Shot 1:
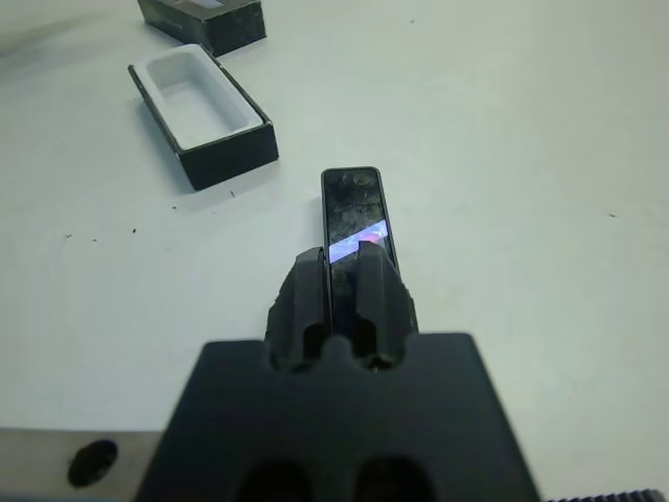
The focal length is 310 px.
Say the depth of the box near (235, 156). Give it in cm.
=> It's about 16 cm away.
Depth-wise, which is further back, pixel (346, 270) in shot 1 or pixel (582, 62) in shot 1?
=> The farther one is pixel (582, 62) in shot 1.
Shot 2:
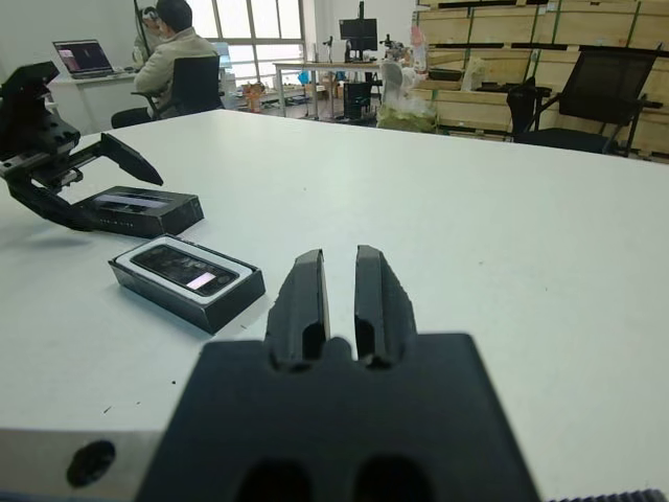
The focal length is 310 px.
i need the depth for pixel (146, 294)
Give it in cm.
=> I'd say 22 cm.
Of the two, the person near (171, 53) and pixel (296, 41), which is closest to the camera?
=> That's the person near (171, 53).
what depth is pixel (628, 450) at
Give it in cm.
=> Close to 13 cm.
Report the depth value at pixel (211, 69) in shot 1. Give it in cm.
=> Roughly 18 cm from the viewpoint.
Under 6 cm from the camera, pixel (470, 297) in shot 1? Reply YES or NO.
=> NO.
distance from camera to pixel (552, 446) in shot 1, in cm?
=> Approximately 10 cm.
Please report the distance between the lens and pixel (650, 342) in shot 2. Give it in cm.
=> 18 cm, roughly.
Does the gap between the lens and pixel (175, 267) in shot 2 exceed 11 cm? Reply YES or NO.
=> YES.
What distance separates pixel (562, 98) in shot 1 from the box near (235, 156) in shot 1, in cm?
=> They're about 21 cm apart.
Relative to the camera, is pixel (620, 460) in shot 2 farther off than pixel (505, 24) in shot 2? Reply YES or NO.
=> NO.
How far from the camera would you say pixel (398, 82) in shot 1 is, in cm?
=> The camera is 22 cm from pixel (398, 82) in shot 1.
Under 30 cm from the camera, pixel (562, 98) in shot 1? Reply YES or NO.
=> YES.
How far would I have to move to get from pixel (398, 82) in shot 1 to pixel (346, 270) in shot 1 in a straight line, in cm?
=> About 17 cm.
